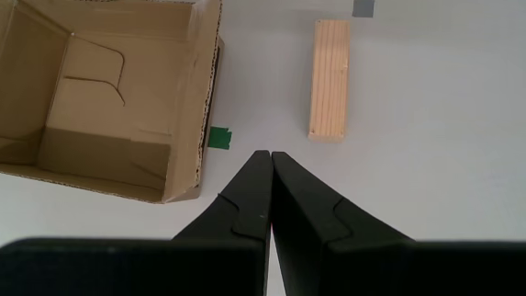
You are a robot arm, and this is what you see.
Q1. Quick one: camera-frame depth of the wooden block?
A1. Approximately 14.9 inches

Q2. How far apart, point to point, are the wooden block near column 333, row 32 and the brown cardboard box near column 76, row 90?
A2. Approximately 13.4 inches

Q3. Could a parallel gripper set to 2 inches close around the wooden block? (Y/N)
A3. Y

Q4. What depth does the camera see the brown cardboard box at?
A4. Approximately 18.9 inches

